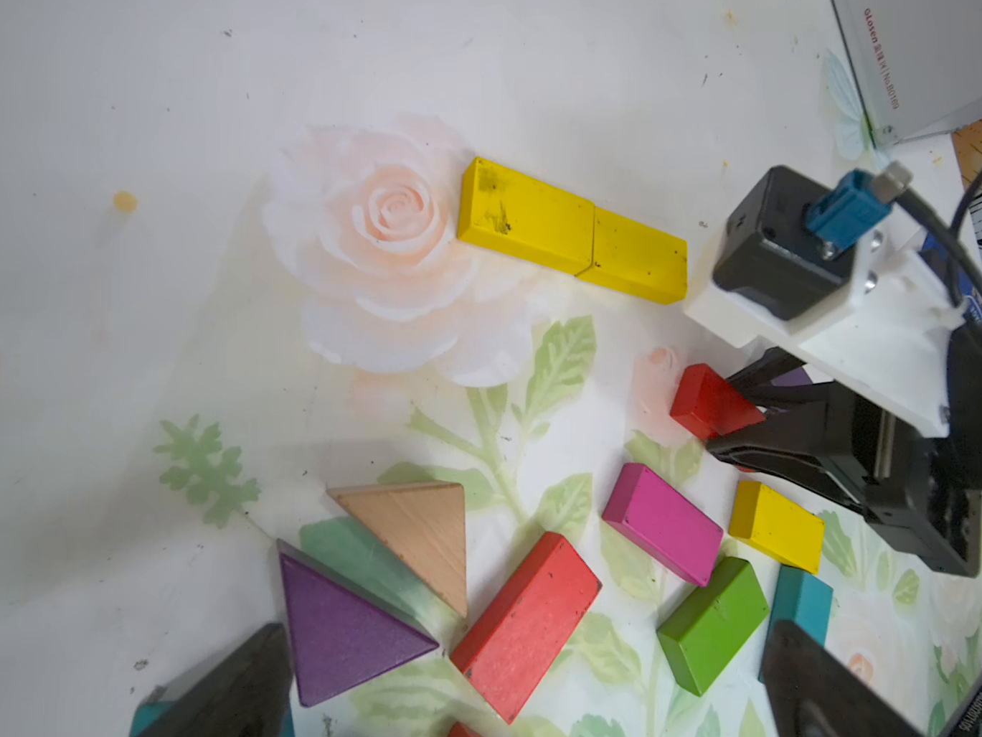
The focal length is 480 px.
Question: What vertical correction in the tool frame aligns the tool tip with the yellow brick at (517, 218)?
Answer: up by 5.3 cm

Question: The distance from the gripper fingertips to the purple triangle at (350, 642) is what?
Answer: 7.6 cm

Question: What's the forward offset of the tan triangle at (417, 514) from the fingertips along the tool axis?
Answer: 5.9 cm

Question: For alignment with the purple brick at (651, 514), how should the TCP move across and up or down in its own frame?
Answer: right by 5.4 cm, down by 6.4 cm

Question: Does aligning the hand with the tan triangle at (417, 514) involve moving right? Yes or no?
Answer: no

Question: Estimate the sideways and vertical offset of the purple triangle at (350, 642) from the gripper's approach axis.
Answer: left by 5.4 cm, down by 4.1 cm

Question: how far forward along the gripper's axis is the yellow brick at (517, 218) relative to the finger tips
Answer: 15.0 cm

